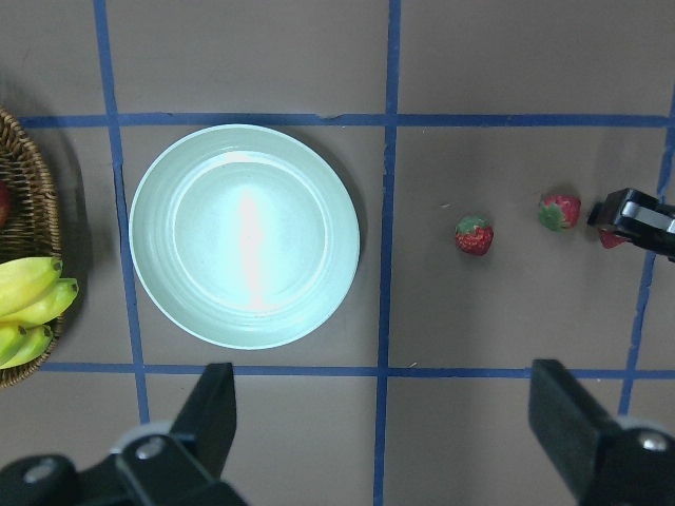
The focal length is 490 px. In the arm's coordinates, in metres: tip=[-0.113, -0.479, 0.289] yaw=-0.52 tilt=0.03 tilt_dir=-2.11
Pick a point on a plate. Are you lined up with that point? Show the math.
Plate: at (245, 226)
Spot straight below the gripper: (365, 218)
Offset right in the image ≈ -0.107 m
Offset up in the image ≈ -0.005 m
Image right, in the arm's axes = (cos(yaw), sin(yaw)) = (cos(-0.52), sin(-0.52)) = (0.868, -0.497)
Image up, in the arm's axes = (-sin(yaw), cos(yaw)) = (0.497, 0.868)
Move = offset right * image right + offset up * image up = -0.107 * (0.868, -0.497) + (-0.005) * (0.497, 0.868) = (-0.095, 0.049) m
Target = tip + move = (-0.113, -0.479) + (-0.095, 0.049) = (-0.208, -0.430) m
Length of the move = sqrt((-0.095)^2 + 0.049^2) = 0.107 m
Lined up (within 0.02 m)? 0.107 >= 0.02, so no
